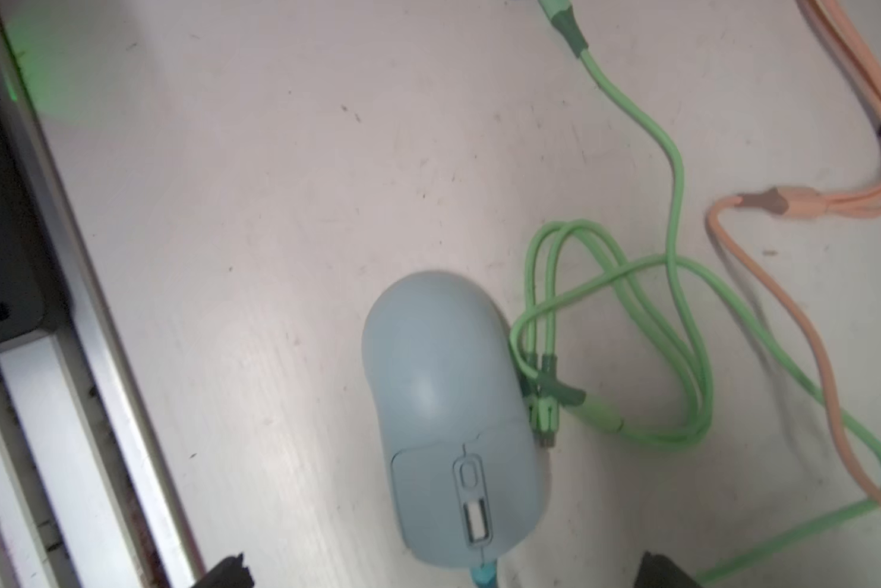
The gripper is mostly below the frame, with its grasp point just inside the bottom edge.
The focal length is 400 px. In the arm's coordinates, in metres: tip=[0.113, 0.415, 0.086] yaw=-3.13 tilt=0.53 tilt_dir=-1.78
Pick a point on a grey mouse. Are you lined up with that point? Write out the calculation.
Grey mouse: at (458, 446)
Spot straight below the gripper: (432, 513)
Error right in the picture ≈ 0.009 m
Error up in the picture ≈ 0.021 m
Picture right, in the arm's axes = (cos(yaw), sin(yaw)) = (cos(-3.13), sin(-3.13)) = (-1.000, -0.012)
Picture up, in the arm's axes = (-sin(yaw), cos(yaw)) = (0.012, -1.000)
Move = error right × picture right + error up × picture up = 0.009 × (-1.000, -0.012) + 0.021 × (0.012, -1.000) = (-0.009, -0.021) m
Target = tip + move = (0.113, 0.415) + (-0.009, -0.021) = (0.104, 0.394) m
Distance to move = √((-0.009)² + (-0.021)²) = 0.023 m
Lined up (within 0.02 m)? 0.023 ≥ 0.02, so no
